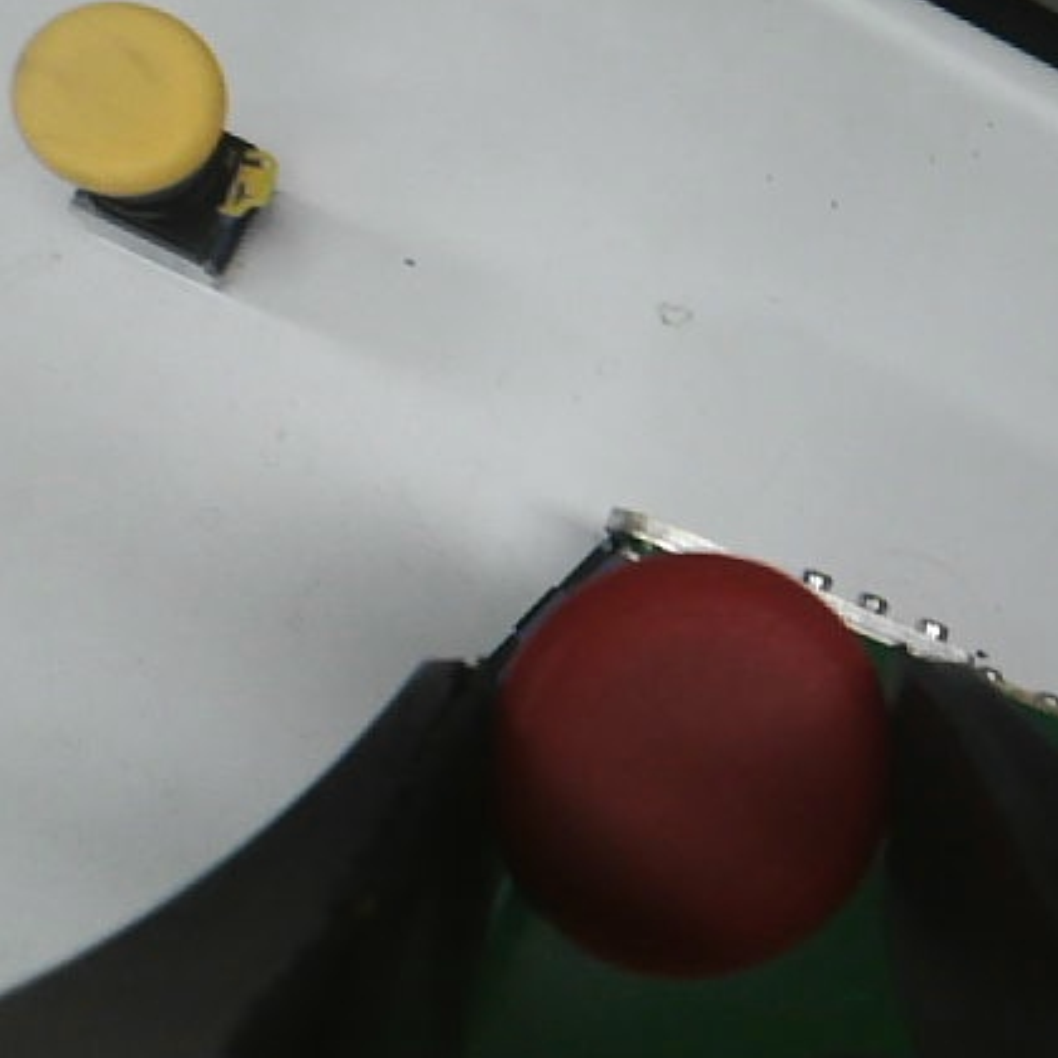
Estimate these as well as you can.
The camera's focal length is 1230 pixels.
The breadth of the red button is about 3.6 centimeters.
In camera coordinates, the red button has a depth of 11.0 centimeters.
